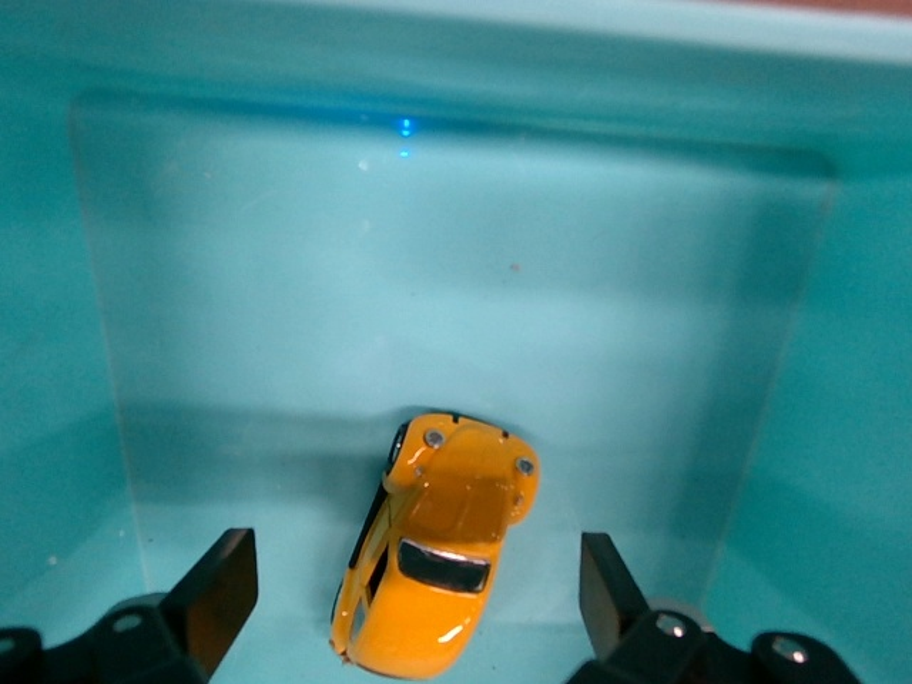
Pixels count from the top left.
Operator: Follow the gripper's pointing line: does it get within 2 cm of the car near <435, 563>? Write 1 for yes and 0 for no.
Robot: 1
